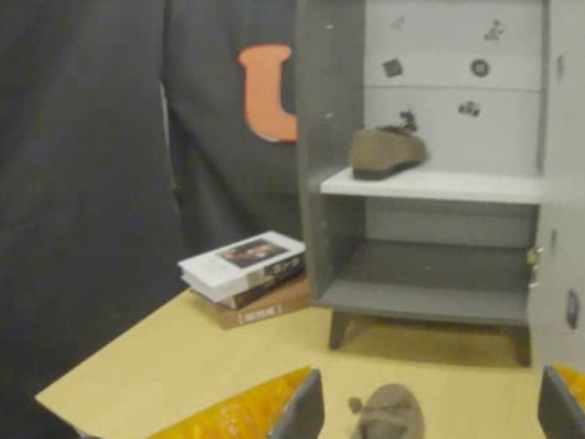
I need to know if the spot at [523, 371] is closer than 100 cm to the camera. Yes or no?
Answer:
Yes.
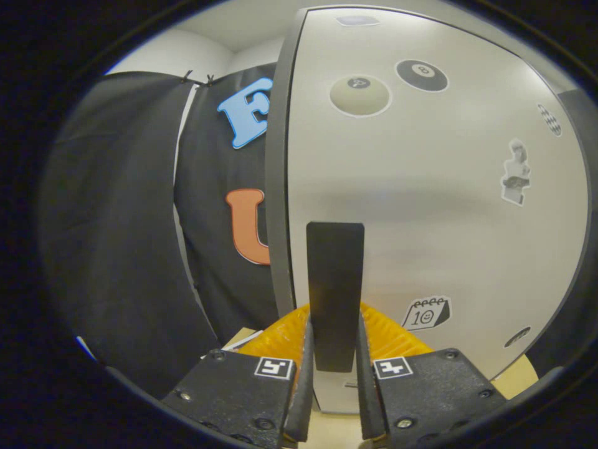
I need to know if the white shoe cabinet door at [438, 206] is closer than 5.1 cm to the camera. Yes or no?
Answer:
No.
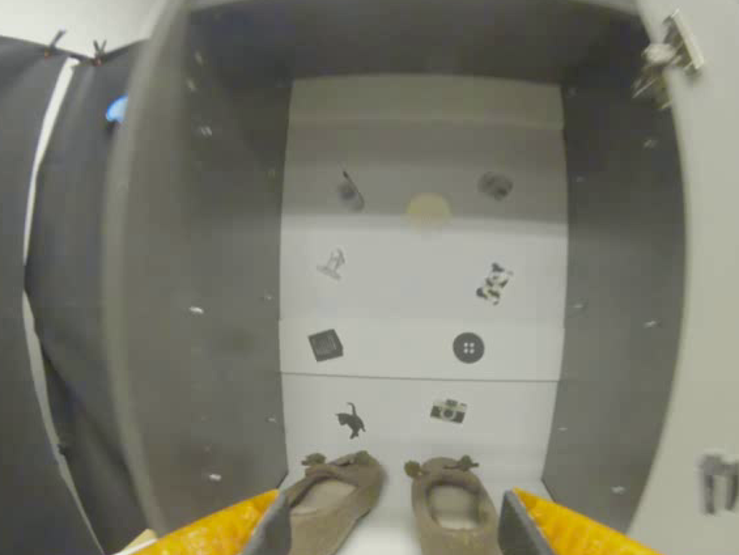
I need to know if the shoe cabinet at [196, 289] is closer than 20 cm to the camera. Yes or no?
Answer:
No.
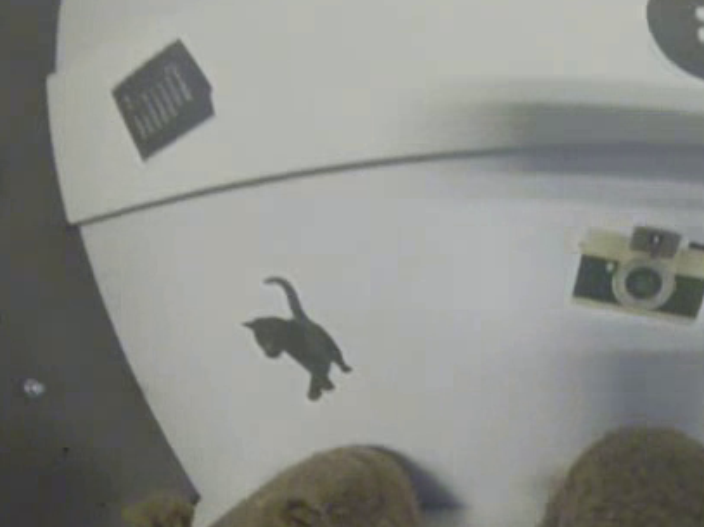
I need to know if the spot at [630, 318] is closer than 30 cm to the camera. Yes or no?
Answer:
Yes.
